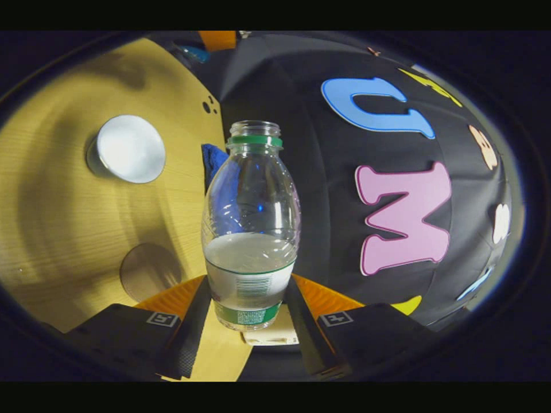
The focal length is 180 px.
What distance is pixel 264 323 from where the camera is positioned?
4.65 inches

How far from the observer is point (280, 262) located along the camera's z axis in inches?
4.04

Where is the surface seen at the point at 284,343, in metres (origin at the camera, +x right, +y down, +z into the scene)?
(0.054, 0.449, 0.347)

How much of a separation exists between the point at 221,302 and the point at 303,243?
39.9 cm

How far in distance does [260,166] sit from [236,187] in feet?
0.07

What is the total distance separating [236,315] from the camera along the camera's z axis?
4.20 inches

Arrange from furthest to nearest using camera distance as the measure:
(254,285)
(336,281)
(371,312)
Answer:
1. (336,281)
2. (254,285)
3. (371,312)

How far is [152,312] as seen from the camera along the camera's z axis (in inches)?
2.19

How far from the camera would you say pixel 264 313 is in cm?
11.1

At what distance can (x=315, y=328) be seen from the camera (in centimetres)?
6.6

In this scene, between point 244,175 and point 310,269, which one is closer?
point 244,175

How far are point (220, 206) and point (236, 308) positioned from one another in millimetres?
85

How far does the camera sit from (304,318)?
7.9 cm

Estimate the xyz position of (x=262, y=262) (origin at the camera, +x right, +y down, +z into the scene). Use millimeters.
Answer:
(-7, 37, 97)

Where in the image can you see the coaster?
[150,271]

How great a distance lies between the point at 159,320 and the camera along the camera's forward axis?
51 millimetres

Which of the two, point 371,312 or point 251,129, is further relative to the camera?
point 251,129
